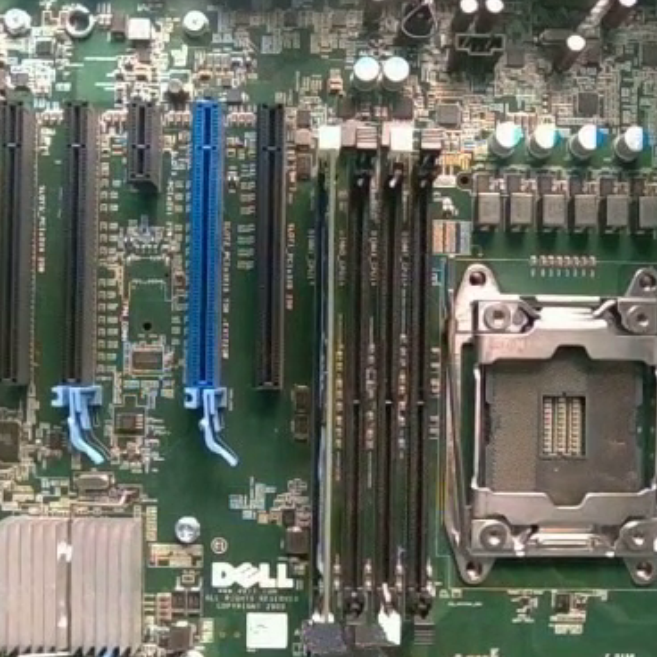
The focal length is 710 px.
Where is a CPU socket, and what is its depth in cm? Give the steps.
Position in the image: (566, 449)
Edge pixels: (570, 297), (570, 557)
Span in the image = 557 - 297 = 260 px
True span: about 8.4 cm
Depth = focal length * true span / span in the image = 710 * 8.4 / 260 = 22.9 cm
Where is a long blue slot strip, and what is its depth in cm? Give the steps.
Position in the image: (204, 393)
Edge pixels: (197, 102), (211, 450)
Span in the image = sqrt((211 - 197)^2 + (450 - 102)^2) = 348 px
True span: about 10.9 cm
Depth = focal length * true span / span in the image = 710 * 10.9 / 348 = 22.2 cm
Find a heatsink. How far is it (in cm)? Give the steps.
Position in the image: (70, 573)
Edge pixels: (69, 520), (69, 650)
Span in the image = 650 - 520 = 130 px
True span: about 4.1 cm
Depth = focal length * true span / span in the image = 710 * 4.1 / 130 = 22.4 cm
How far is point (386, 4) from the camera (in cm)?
22.4
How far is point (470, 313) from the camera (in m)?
0.23
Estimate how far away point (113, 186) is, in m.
0.23
